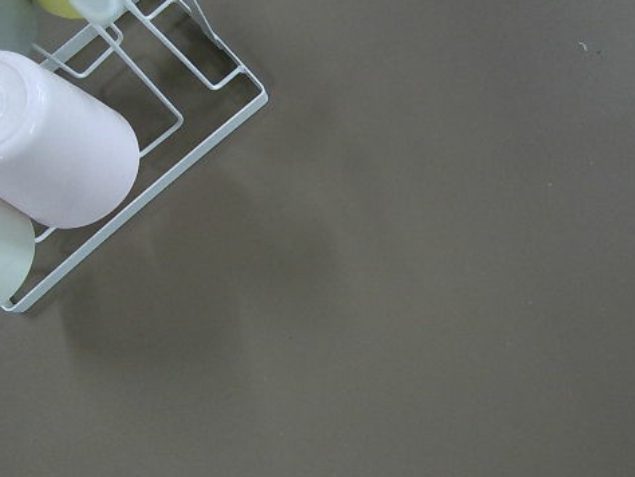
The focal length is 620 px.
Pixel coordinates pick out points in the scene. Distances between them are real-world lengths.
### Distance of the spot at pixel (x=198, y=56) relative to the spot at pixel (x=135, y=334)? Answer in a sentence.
The distance of the spot at pixel (x=135, y=334) from the spot at pixel (x=198, y=56) is about 203 millimetres.

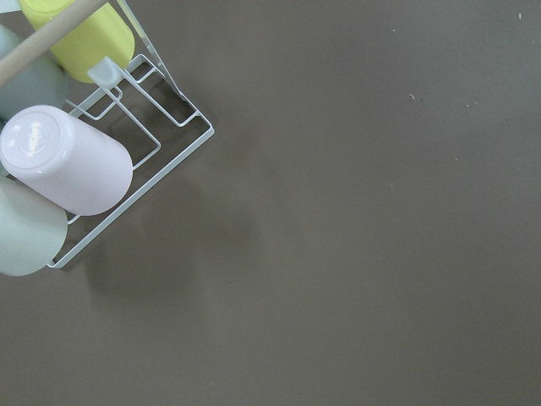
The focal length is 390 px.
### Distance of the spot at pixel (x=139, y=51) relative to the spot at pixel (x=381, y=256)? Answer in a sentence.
The distance of the spot at pixel (x=381, y=256) from the spot at pixel (x=139, y=51) is about 371 millimetres.

